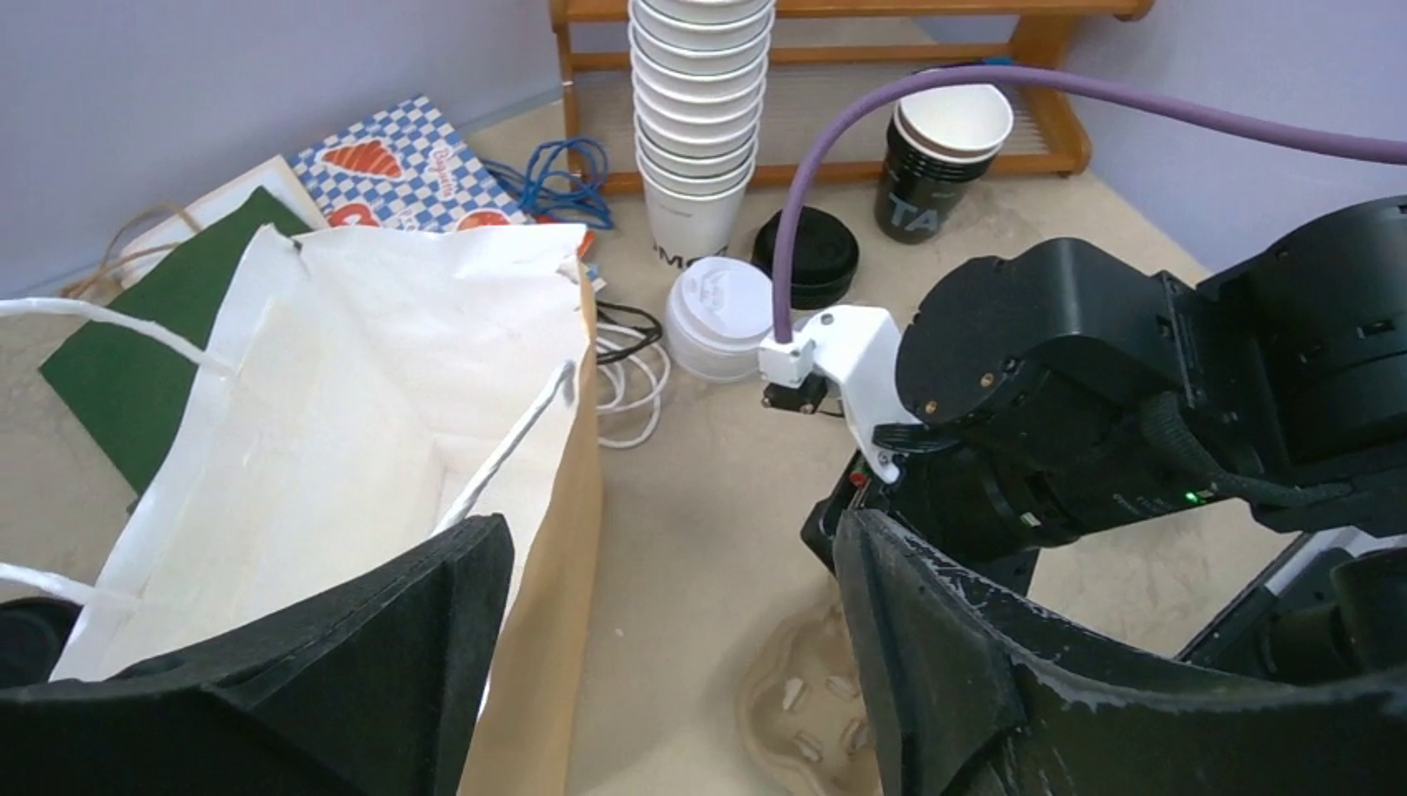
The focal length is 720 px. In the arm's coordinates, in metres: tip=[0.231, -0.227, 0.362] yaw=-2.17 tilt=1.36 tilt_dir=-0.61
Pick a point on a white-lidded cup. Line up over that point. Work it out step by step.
White-lidded cup: pixel (717, 315)
Spot straight below the gripper: (661, 721)
Error right in the image ≈ 0.032 m
Error up in the image ≈ 0.274 m
Image right, in the arm's axes = (cos(yaw), sin(yaw)) = (cos(-2.17), sin(-2.17)) = (-0.564, -0.826)
Image up, in the arm's axes = (-sin(yaw), cos(yaw)) = (0.826, -0.564)
Move = error right × image right + error up × image up = 0.032 × (-0.564, -0.826) + 0.274 × (0.826, -0.564) = (0.208, -0.181) m
Goal = tip + move = (0.231, -0.227) + (0.208, -0.181) = (0.439, -0.408) m
Distance to move = √(0.208² + (-0.181)²) = 0.276 m
Already lined up (within 0.02 m)? 0.276 ≥ 0.02, so no
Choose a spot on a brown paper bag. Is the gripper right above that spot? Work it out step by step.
Brown paper bag: pixel (365, 398)
Spot straight below the gripper: (661, 721)
Error right in the image ≈ -0.151 m
Error up in the image ≈ 0.125 m
Image right, in the arm's axes = (cos(yaw), sin(yaw)) = (cos(-2.17), sin(-2.17)) = (-0.564, -0.826)
Image up, in the arm's axes = (-sin(yaw), cos(yaw)) = (0.826, -0.564)
Move = error right × image right + error up × image up = -0.151 × (-0.564, -0.826) + 0.125 × (0.826, -0.564) = (0.188, 0.054) m
Goal = tip + move = (0.231, -0.227) + (0.188, 0.054) = (0.419, -0.173) m
Distance to move = √(0.188² + 0.054²) = 0.196 m
Lined up (within 0.02 m)? 0.196 ≥ 0.02, so no
